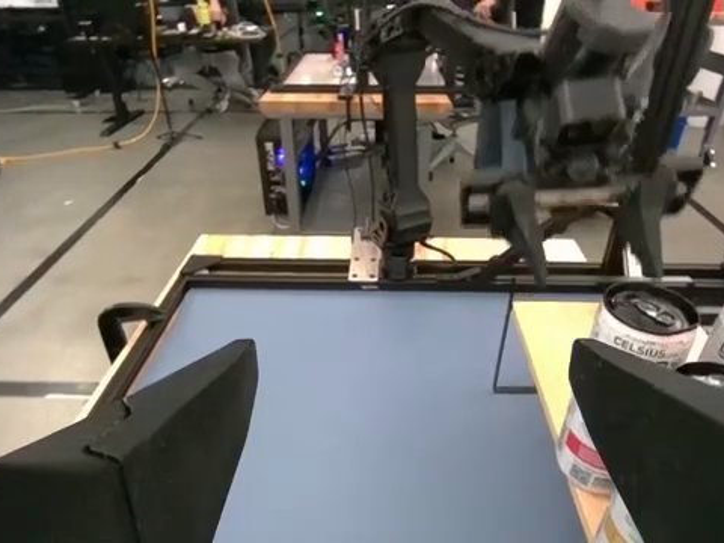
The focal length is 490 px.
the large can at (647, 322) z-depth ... 30 centimetres.
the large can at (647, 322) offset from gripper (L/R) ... 16 centimetres to the right.
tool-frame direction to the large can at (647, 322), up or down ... Down.
